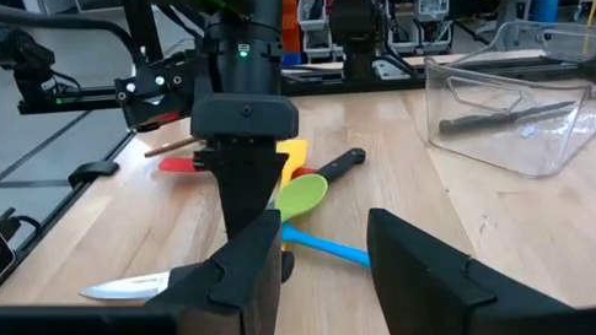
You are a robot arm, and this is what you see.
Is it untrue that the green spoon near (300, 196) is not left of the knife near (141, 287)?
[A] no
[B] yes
[A]
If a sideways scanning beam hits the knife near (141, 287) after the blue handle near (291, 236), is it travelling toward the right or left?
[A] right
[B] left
[B]
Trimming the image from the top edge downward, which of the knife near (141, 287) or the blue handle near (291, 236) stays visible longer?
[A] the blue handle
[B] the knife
[B]
